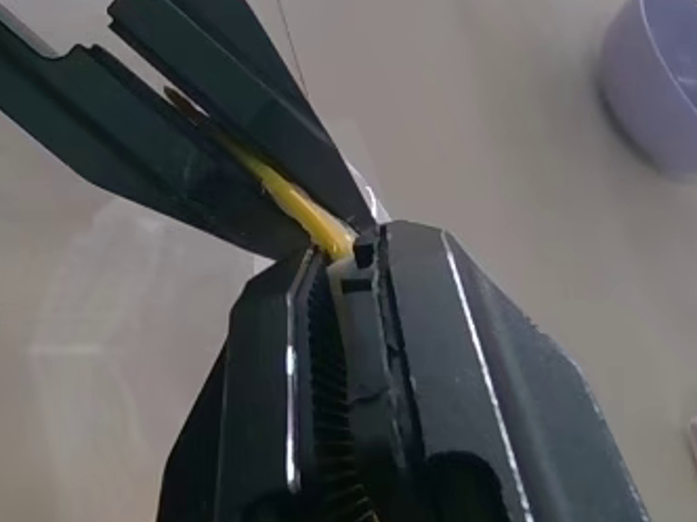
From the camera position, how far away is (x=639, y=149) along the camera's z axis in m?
0.569

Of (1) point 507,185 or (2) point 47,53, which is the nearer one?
(2) point 47,53

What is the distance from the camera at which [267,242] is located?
0.125 m

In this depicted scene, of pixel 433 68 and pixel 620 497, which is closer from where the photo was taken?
pixel 620 497

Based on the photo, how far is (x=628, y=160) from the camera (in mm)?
552

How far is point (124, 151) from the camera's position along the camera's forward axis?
0.118 meters

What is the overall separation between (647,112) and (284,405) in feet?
1.674

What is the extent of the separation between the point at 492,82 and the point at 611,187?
0.345ft

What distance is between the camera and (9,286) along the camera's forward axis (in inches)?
8.91

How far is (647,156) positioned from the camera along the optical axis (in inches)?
21.65

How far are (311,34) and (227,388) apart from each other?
1.096 ft

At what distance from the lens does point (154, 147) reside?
11.7 cm

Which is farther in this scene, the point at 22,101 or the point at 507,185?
the point at 507,185

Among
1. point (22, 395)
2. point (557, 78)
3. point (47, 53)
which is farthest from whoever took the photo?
point (557, 78)

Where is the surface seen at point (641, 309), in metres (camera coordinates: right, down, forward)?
(0.160, 0.025, 0.472)

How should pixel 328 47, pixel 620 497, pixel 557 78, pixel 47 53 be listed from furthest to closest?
pixel 557 78 > pixel 328 47 > pixel 47 53 > pixel 620 497

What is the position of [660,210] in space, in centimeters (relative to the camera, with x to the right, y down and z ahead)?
(19.9, -3.3, 54.8)

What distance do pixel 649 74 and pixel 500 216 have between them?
17.4 centimetres

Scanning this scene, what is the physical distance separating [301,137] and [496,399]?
62 mm

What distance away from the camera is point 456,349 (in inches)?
2.75

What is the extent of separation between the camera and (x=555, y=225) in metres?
0.453

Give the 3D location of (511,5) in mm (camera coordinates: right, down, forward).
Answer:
(106, -168, 541)
